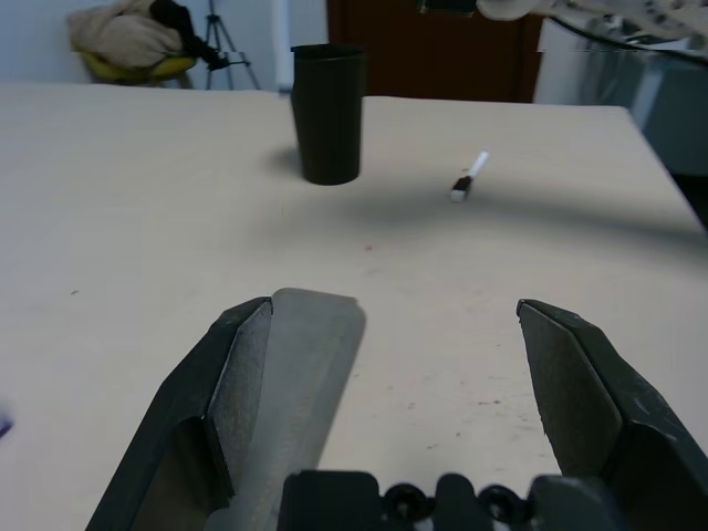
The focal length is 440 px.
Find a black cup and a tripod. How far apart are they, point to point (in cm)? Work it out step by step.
Black cup: at (330, 71), depth ≈ 34.5 cm
Tripod: at (215, 24), depth ≈ 196.5 cm
Offset in the image plane ≈ 113.4 cm
Depth offset = 196.5 - 34.5 = 162.0 cm
Straight-line distance = √(offset in the image plane² + depth offset²) = √(113.4² + 162.0²) = 197.7 cm
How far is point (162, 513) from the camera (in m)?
0.066
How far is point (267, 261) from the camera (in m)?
0.317
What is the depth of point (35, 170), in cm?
47.7
